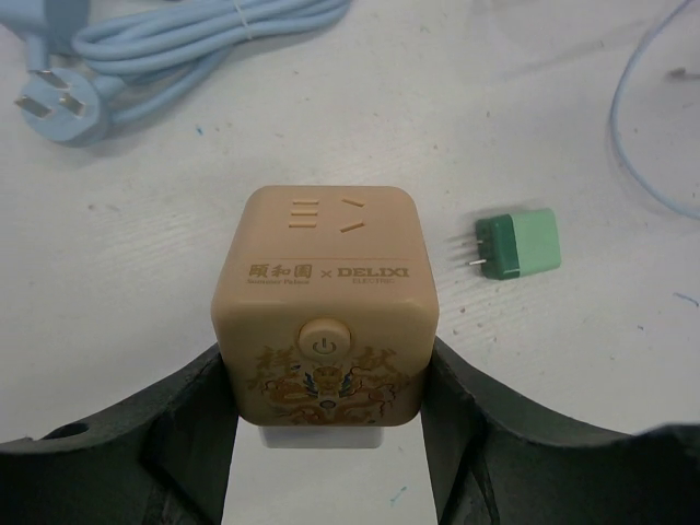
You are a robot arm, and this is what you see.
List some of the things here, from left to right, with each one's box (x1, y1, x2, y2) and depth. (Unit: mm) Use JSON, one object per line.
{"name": "thin light blue cable", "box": [72, 0, 351, 124], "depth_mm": 224}
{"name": "green usb charger", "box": [471, 209, 561, 280], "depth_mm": 267}

